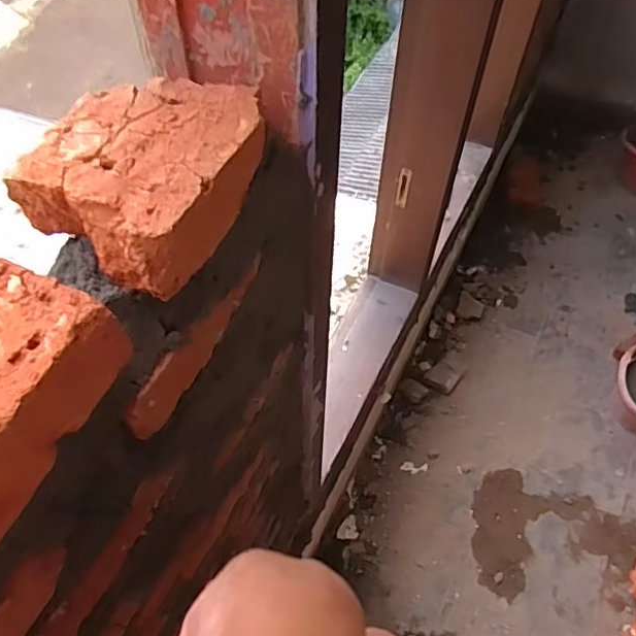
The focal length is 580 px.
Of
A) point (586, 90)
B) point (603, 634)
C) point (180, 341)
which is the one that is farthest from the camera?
point (586, 90)

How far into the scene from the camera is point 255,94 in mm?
355

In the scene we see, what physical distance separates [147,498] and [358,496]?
1.254 metres

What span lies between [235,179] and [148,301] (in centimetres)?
8.4

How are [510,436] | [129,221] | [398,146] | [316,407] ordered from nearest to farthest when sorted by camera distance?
[129,221], [316,407], [398,146], [510,436]

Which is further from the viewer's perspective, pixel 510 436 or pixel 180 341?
pixel 510 436

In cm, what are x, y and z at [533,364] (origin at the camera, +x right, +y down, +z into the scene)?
(69.1, 15.7, 187.0)

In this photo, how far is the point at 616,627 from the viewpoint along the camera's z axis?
1.377 meters

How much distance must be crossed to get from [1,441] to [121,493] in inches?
5.34

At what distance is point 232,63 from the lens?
38.6 centimetres

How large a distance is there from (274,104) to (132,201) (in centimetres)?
13.3

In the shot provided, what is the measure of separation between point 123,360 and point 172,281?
0.052 m

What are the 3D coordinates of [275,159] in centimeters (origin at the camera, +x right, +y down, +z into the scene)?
(-2.7, -10.1, 38.9)

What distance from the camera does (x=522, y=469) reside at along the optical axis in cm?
162.5

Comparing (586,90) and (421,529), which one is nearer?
(421,529)

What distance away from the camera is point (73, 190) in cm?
30.3

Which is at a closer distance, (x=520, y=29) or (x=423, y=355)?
(x=520, y=29)

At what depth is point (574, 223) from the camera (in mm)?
2276

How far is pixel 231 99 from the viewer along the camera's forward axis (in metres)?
0.346

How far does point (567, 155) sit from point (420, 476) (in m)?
1.729

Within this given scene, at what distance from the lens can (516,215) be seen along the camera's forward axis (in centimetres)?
220.7

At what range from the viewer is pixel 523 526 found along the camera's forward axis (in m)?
1.521

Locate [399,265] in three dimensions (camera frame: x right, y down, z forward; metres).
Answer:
(0.182, -0.112, 1.325)
